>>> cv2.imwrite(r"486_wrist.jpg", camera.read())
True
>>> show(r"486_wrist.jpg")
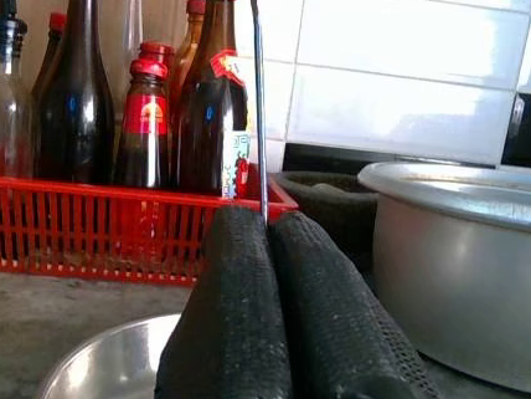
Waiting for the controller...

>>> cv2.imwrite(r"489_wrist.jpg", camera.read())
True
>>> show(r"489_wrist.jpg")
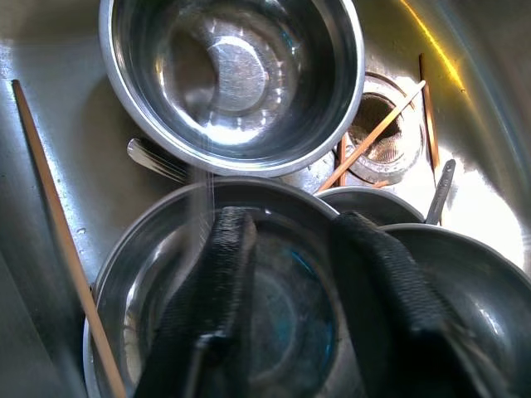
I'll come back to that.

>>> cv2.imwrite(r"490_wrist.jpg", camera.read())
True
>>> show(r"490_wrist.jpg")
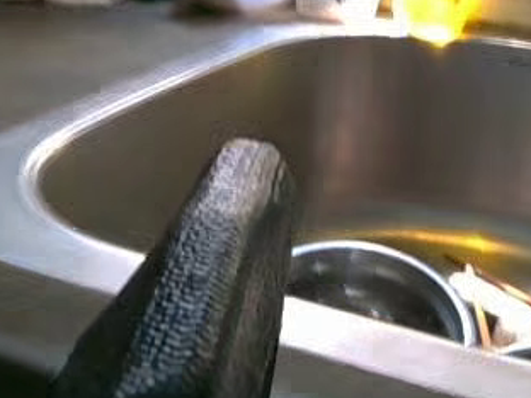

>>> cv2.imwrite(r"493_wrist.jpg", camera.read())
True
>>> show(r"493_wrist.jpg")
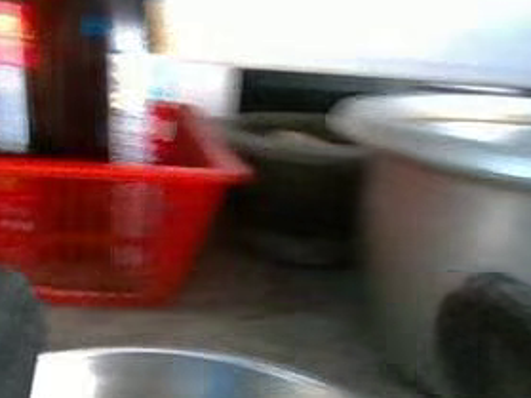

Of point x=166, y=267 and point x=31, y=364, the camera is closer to point x=31, y=364.
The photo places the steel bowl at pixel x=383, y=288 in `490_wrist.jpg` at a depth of 0.525 m.
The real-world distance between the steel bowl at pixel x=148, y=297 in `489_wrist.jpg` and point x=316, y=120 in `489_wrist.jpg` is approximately 0.158 m.
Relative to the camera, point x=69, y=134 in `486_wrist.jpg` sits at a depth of 0.418 m.
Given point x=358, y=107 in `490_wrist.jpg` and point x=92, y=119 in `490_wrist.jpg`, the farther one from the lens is point x=358, y=107 in `490_wrist.jpg`.
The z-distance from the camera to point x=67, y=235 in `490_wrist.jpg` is 0.278 m.
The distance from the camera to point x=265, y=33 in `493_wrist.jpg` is 0.624 m.
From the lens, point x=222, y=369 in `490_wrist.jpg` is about 0.063 m away.
